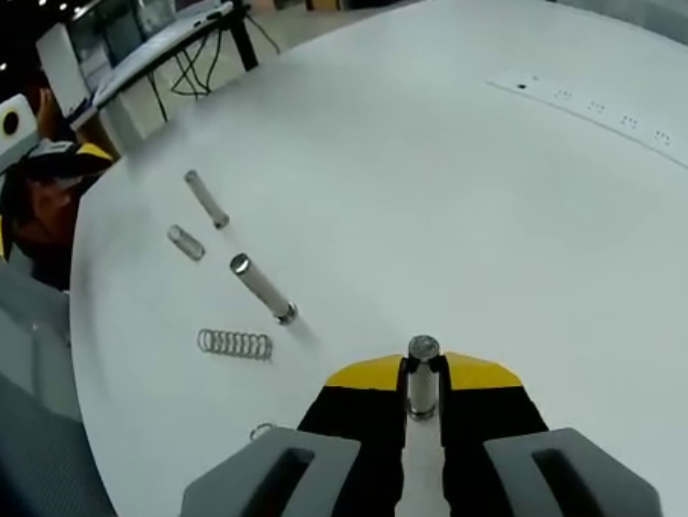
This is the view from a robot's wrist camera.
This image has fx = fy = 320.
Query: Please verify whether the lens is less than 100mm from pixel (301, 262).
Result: no
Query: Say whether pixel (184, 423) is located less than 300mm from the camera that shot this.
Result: yes
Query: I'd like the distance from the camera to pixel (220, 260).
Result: Pixel (220, 260) appears at a camera distance of 250mm.
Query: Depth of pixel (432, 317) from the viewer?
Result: In this image, the depth of pixel (432, 317) is roughly 176mm.
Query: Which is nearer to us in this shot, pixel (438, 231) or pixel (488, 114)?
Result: Of pixel (488, 114) and pixel (438, 231), the one nearer the lens is pixel (438, 231).
